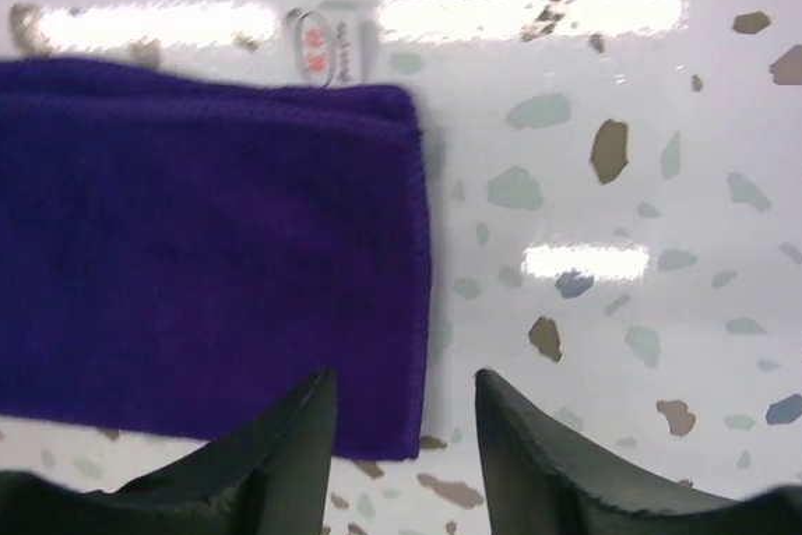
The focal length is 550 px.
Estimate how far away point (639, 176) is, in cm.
18.6
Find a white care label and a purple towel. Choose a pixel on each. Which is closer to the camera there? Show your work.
White care label: at (331, 35), depth ≈ 17.9 cm
Purple towel: at (176, 246), depth ≈ 20.8 cm
Compare the depths: 17.9 < 20.8
Answer: white care label
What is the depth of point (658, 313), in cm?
20.3
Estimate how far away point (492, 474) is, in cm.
11.7
